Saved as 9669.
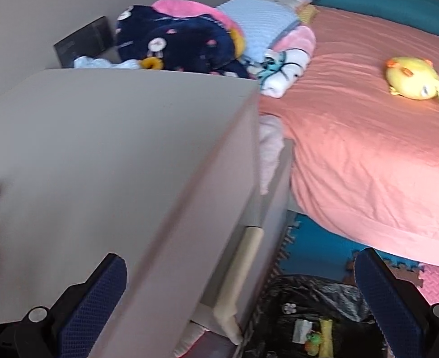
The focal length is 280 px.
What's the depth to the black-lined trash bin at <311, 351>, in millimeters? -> 687 millimetres
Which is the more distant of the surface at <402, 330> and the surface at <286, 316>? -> The surface at <286, 316>
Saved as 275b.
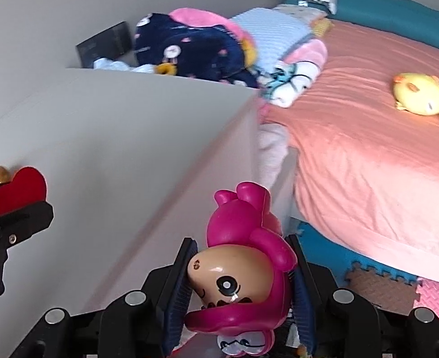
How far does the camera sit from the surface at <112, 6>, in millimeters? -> 601 millimetres
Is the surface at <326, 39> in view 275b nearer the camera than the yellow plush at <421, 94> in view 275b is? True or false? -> False
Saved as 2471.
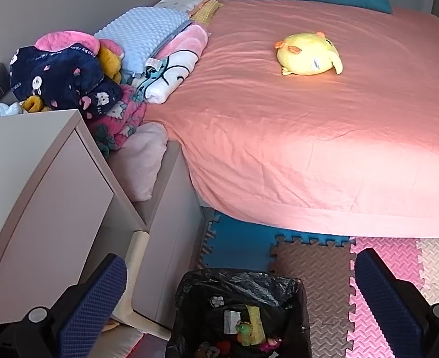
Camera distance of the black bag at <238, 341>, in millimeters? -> 754 millimetres
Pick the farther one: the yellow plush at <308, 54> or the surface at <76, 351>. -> The yellow plush at <308, 54>
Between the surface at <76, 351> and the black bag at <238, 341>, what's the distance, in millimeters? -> 828 millimetres
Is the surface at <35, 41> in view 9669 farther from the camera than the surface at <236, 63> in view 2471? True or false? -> False
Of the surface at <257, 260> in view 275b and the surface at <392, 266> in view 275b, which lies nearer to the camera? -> The surface at <257, 260> in view 275b
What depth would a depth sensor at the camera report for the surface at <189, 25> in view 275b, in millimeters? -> 621 millimetres
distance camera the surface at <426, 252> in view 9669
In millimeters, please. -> 727 millimetres
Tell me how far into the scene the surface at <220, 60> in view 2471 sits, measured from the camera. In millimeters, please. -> 928 millimetres
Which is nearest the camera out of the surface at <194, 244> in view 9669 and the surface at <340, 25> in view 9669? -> The surface at <194, 244> in view 9669
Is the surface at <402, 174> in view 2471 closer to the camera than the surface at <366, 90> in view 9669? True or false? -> True
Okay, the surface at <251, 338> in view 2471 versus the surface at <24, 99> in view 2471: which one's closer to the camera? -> The surface at <24, 99> in view 2471
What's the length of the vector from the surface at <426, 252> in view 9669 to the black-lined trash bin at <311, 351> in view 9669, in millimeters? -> 508 millimetres
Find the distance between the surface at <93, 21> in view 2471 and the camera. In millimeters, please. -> 930 millimetres
